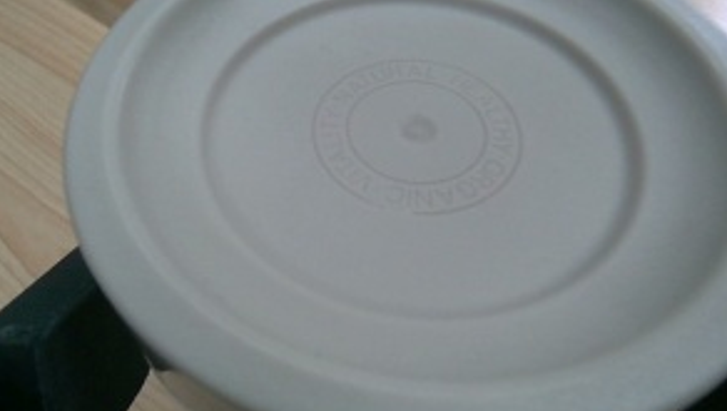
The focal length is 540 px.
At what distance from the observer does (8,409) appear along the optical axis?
0.06 metres

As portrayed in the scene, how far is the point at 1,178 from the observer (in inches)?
8.09

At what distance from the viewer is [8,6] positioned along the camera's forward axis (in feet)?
0.89

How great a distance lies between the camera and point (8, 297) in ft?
0.58

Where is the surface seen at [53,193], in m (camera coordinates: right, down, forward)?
(-0.119, -0.005, 0.203)

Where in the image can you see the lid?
(426, 155)

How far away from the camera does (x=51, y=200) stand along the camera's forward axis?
0.20 m

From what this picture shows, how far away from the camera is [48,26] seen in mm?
262

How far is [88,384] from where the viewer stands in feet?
0.23

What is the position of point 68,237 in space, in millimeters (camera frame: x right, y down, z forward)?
(-107, 12, 192)

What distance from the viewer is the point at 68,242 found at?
0.19 meters
